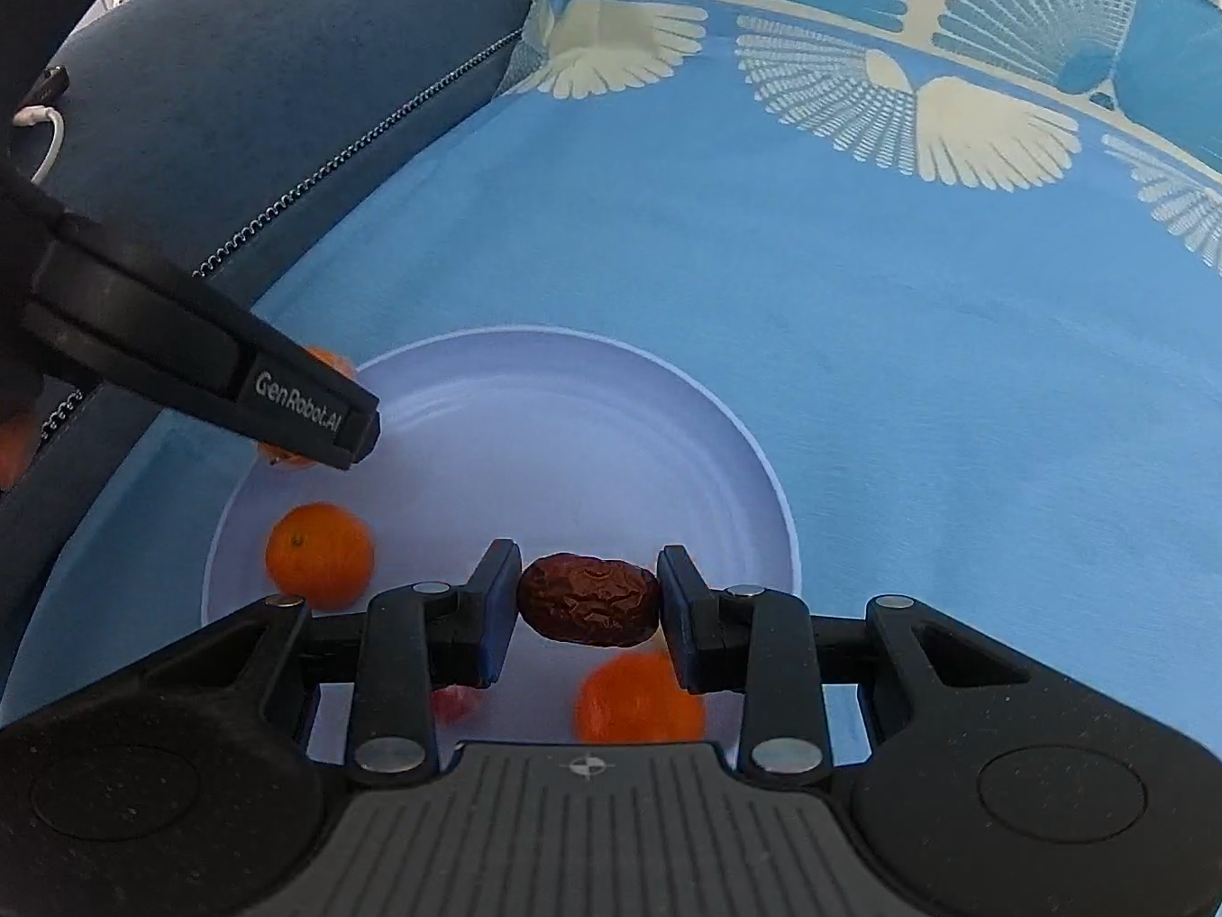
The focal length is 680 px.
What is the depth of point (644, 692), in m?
0.174
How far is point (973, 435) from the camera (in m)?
0.249
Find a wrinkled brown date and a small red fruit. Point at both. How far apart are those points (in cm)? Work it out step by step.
Wrinkled brown date: at (589, 596), depth ≈ 12.9 cm
Small red fruit: at (452, 704), depth ≈ 18.7 cm
Gap in the image plane ≈ 6.8 cm
Depth gap = 18.7 - 12.9 = 5.8 cm
Total distance = √(gap in the image plane² + depth gap²) = √(6.8² + 5.8²) = 8.9 cm
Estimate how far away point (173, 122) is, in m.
0.256
